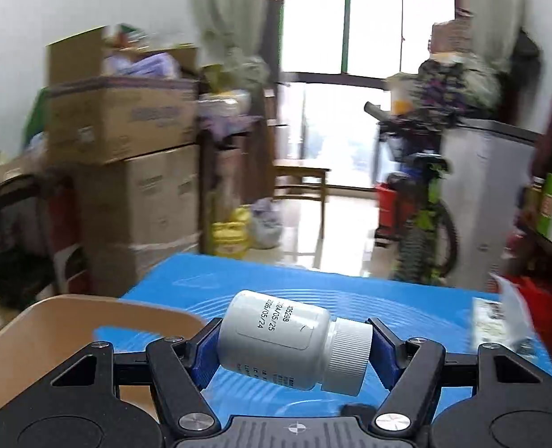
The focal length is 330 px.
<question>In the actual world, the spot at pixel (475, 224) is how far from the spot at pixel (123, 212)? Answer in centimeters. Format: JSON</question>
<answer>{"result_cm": 136.6}</answer>
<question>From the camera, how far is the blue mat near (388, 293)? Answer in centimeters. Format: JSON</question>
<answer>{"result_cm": 54.6}</answer>
